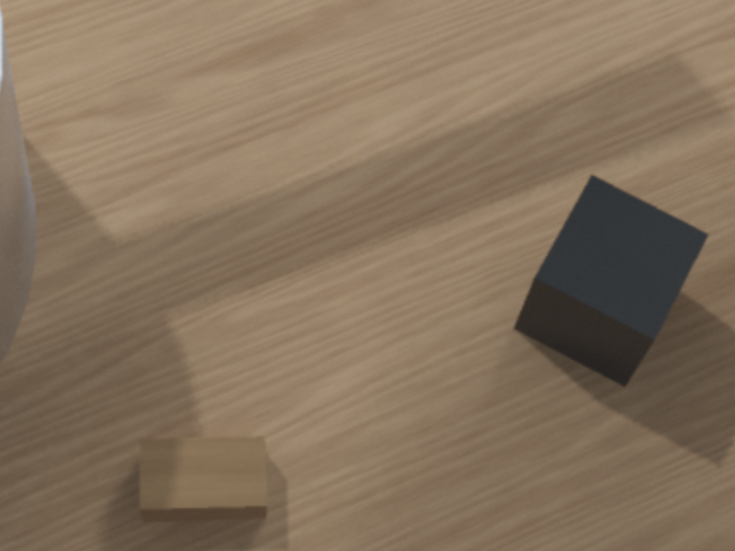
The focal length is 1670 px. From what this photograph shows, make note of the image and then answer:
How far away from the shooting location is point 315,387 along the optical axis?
54.2 cm

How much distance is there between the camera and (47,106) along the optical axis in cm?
57.7

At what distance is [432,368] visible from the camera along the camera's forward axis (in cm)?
54.8

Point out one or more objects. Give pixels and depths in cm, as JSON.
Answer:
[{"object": "block", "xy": [608, 280], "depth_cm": 52.0}]

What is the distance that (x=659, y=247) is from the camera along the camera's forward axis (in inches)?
20.71

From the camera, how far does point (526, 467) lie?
537 millimetres

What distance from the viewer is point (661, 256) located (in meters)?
0.53
